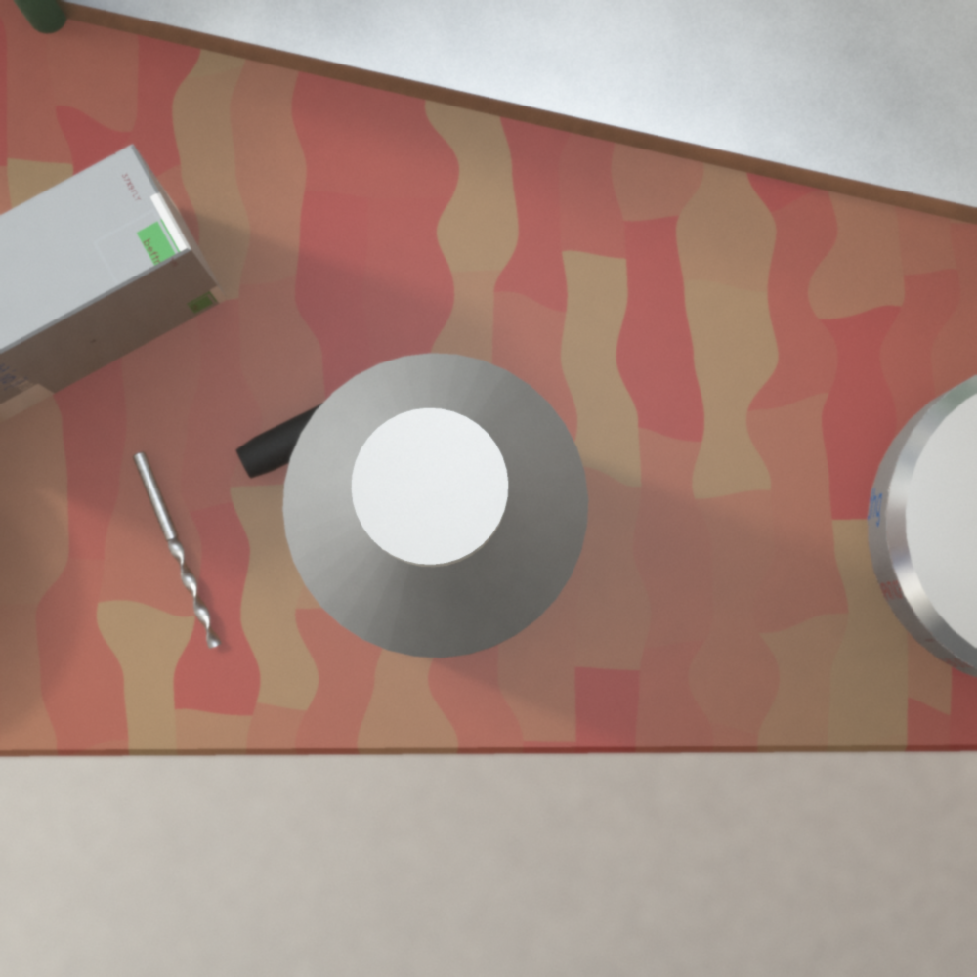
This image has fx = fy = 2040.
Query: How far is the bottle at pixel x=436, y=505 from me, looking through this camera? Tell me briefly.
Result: Depth: 391 millimetres.
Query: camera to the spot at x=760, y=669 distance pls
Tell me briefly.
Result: 554 millimetres or so.
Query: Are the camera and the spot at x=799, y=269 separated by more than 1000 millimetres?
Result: No
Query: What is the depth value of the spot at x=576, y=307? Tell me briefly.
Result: Approximately 562 millimetres.
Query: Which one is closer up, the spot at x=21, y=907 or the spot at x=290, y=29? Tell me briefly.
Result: It's the spot at x=290, y=29.
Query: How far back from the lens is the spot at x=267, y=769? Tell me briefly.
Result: About 1278 millimetres from the camera.
